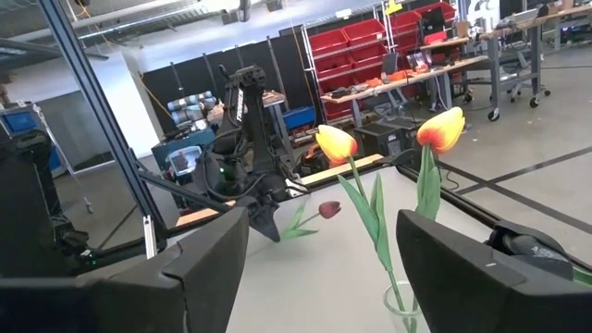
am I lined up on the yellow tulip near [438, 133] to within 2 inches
no
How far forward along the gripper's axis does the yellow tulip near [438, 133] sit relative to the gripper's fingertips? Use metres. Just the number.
0.160
